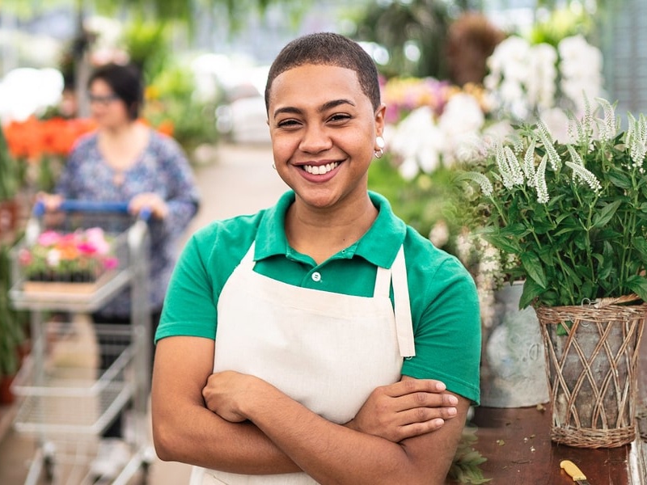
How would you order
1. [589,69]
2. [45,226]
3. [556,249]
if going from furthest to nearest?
[45,226], [589,69], [556,249]

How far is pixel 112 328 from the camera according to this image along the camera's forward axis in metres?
3.93

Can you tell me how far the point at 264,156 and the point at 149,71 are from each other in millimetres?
1698

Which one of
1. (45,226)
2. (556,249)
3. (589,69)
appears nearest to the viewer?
(556,249)

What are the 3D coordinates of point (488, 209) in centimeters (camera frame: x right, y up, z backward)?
(26, 5, -150)

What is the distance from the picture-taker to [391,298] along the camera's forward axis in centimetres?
150

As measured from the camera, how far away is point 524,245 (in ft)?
4.85

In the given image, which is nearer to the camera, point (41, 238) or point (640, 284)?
point (640, 284)

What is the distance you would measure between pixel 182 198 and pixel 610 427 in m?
2.67

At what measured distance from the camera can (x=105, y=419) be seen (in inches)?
141

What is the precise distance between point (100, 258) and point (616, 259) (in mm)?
2372

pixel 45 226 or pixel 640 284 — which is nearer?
pixel 640 284

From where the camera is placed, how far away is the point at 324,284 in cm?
152

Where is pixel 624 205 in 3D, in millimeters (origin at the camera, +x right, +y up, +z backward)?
(451, 55, -1449)

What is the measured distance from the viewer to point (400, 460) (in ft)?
4.64

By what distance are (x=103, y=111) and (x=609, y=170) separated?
291cm

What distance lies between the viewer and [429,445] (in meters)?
1.43

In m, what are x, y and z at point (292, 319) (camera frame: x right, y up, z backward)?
(-0.05, -0.12, -1.50)

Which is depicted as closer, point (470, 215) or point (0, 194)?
point (470, 215)

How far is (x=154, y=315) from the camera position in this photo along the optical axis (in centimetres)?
393

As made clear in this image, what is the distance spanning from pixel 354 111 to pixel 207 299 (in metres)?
0.39

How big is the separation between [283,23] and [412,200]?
7928mm

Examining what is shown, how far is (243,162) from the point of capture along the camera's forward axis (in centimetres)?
1121
